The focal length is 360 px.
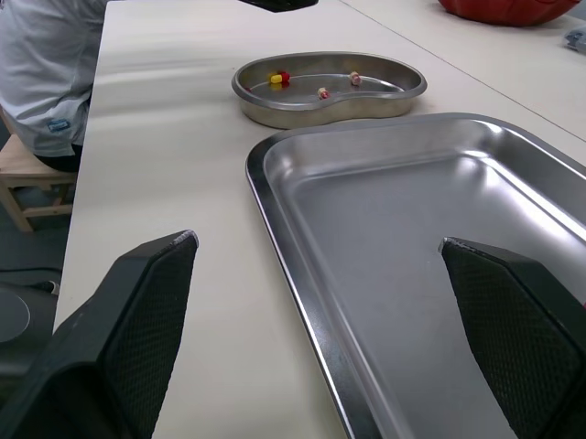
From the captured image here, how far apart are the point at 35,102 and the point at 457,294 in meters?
1.040

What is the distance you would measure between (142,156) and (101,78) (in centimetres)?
16.0

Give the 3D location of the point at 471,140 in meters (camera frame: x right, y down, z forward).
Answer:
(0.139, -0.065, 0.282)

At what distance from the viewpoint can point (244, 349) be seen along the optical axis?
0.504 ft

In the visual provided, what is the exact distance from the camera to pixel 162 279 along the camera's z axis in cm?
7.4

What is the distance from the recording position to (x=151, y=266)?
71mm

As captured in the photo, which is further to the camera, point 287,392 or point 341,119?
point 341,119

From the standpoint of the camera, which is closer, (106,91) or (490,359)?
(490,359)

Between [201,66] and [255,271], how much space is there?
0.282 meters

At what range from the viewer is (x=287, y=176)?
0.778 feet

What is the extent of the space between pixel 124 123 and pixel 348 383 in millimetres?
268

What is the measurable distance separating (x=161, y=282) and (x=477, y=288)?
0.072 m

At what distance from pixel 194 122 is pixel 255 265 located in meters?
0.165

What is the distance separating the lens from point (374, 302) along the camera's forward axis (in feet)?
0.578

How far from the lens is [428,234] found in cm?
21.6

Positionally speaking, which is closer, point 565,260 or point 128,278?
point 128,278

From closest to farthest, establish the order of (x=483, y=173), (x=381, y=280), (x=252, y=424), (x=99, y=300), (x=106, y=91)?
1. (x=99, y=300)
2. (x=252, y=424)
3. (x=381, y=280)
4. (x=483, y=173)
5. (x=106, y=91)

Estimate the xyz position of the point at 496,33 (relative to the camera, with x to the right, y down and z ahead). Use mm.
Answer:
(325, -306, 573)

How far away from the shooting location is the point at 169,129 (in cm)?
28.7

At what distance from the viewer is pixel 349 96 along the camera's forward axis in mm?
294

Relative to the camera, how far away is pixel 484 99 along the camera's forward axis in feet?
1.223

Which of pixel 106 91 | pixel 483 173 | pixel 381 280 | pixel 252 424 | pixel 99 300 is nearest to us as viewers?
pixel 99 300

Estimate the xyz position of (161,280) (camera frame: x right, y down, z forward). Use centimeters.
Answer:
(-2.7, 1.2, 7.4)
